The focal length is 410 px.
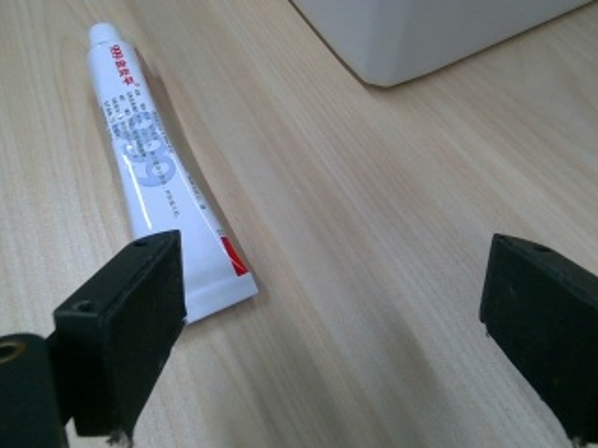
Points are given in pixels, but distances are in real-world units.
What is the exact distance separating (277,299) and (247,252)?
0.02 m

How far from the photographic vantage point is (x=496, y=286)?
0.289 feet

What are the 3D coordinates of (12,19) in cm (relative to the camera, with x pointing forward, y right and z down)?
(19.7, -14.2, -10.1)

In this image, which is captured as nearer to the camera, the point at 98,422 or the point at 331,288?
the point at 98,422

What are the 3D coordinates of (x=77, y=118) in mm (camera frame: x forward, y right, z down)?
(170, -94, -45)

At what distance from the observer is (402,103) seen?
170 mm

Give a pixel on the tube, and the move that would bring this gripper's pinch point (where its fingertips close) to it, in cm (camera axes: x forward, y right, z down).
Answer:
[152, 178], offset (2.5, -5.7, -2.2)

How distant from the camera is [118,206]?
0.498 ft

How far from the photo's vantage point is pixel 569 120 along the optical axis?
6.49 inches

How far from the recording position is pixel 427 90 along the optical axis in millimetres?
173

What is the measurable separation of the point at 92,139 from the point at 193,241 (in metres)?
0.07

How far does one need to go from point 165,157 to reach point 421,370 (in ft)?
0.36

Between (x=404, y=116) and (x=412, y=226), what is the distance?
1.96 inches

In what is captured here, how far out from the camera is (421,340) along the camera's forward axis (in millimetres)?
129

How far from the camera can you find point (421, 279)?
0.14 meters

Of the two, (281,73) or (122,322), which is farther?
(281,73)

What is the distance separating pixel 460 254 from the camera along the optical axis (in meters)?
0.14
